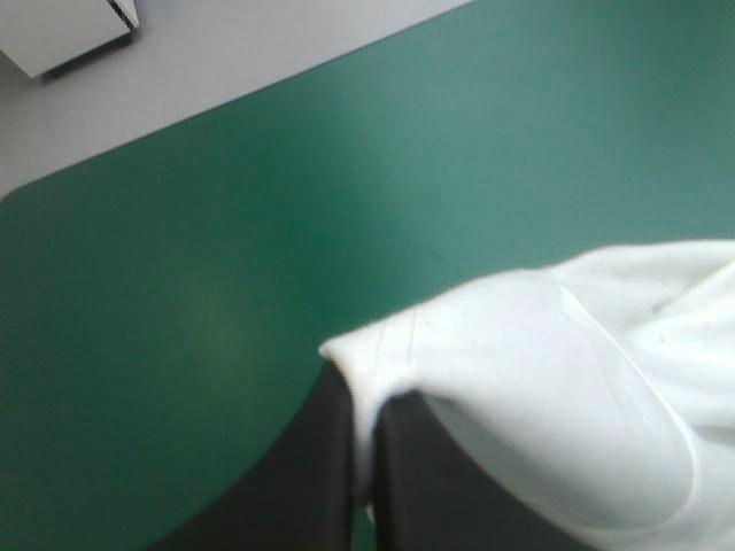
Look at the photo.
[request] the depth at pixel (x=64, y=243) (millimeters)?
[reply] 548 mm.
[request] the depth at pixel (x=394, y=61) (millimeters)?
[reply] 536 mm.
[request] the depth at pixel (x=225, y=127) (millimeters)?
[reply] 558 mm.
[request] the depth at pixel (x=327, y=445) (millimeters)?
[reply] 81 mm.
[request] the depth at pixel (x=99, y=501) (millimeters)?
[reply] 423 mm.
